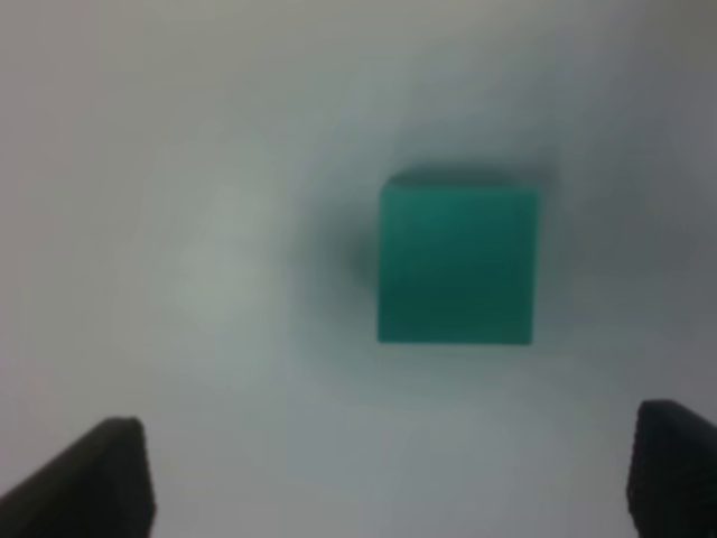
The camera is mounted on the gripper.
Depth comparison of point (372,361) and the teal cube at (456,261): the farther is point (372,361).
